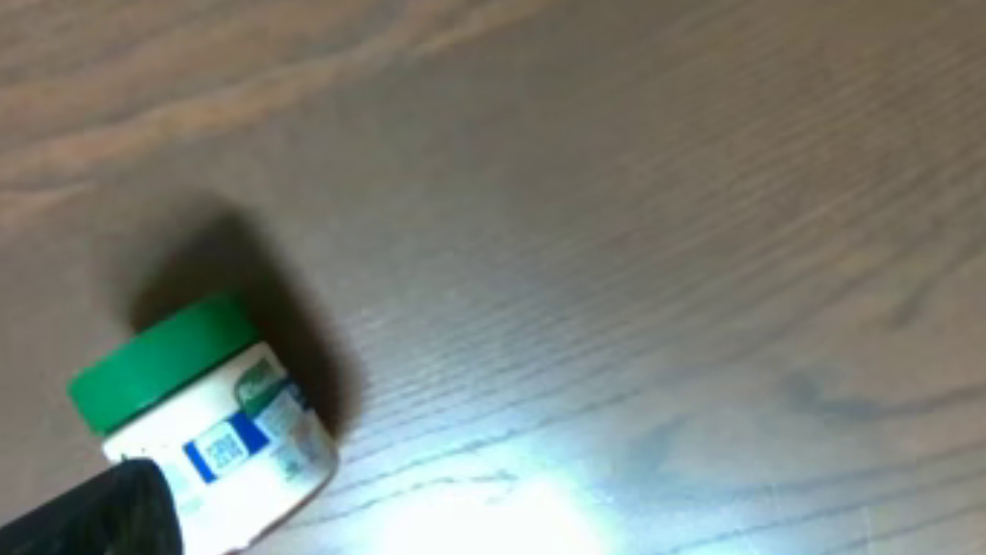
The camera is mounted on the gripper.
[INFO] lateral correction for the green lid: left
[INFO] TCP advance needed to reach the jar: 191 mm
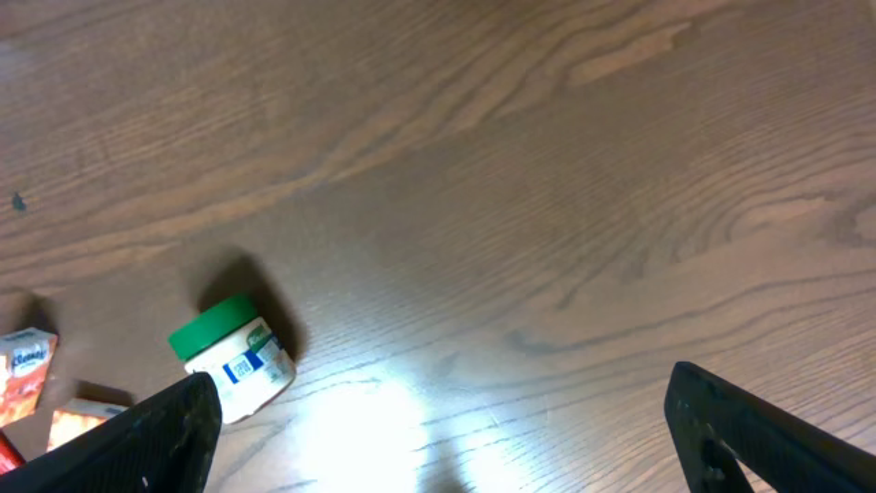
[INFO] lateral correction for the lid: left
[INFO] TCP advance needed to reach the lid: 214 mm
